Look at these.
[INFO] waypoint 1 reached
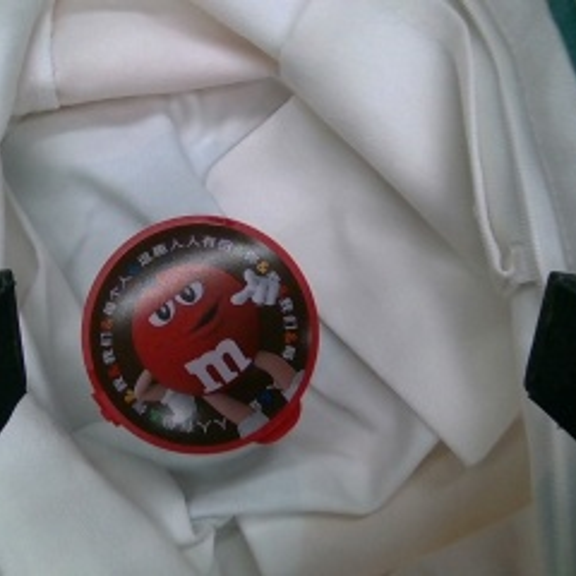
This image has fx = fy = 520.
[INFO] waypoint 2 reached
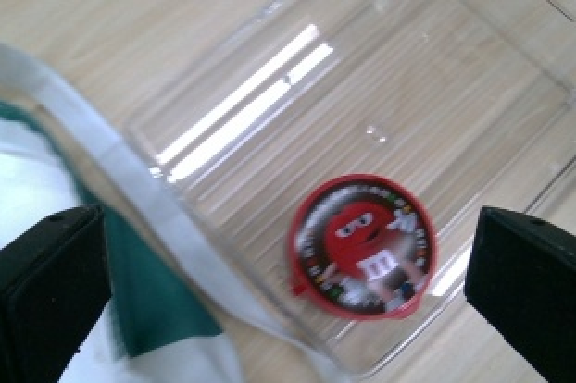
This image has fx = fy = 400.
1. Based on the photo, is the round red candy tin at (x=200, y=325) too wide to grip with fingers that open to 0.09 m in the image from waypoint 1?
no
